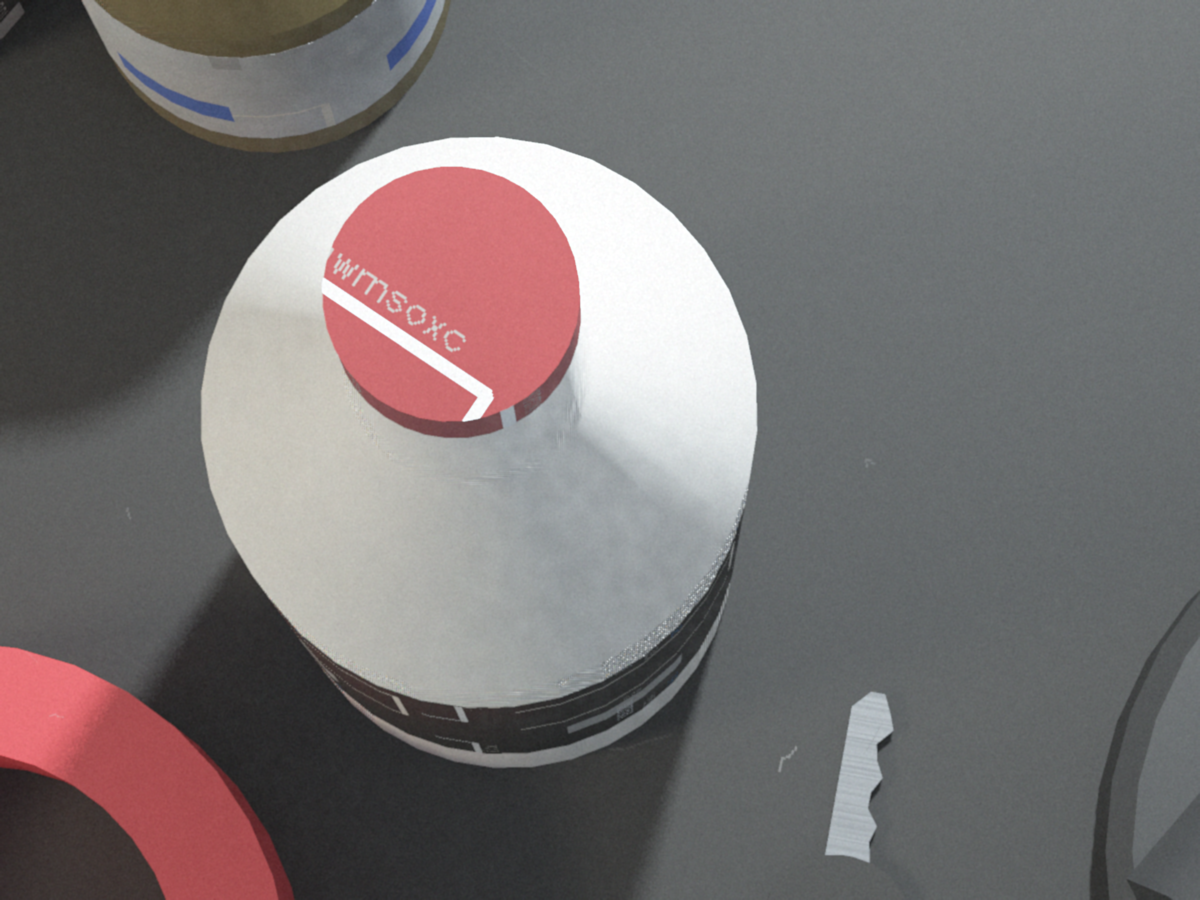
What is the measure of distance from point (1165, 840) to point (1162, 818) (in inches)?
5.04

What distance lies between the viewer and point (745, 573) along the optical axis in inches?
37.35

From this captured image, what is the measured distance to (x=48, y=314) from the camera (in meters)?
0.95

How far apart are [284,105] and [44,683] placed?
0.10 m

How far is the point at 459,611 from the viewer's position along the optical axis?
0.74 metres

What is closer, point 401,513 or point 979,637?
point 401,513

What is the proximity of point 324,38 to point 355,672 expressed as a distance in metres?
0.12

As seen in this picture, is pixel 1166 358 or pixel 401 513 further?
pixel 1166 358

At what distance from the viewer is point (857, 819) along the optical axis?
0.94 metres

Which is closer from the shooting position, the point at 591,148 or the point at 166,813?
the point at 166,813

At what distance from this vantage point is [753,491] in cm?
95.0

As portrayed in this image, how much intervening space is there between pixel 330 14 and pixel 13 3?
0.340ft

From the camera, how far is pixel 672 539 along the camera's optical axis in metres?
0.75

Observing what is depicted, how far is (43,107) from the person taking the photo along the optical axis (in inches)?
37.74

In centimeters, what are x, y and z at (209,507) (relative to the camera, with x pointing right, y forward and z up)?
(-6.6, 95.1, -1.0)

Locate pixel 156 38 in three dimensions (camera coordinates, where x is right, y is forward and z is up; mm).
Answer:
(-69, 866, 64)

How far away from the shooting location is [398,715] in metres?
0.86

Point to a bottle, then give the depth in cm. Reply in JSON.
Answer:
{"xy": [486, 445], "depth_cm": 67.9}
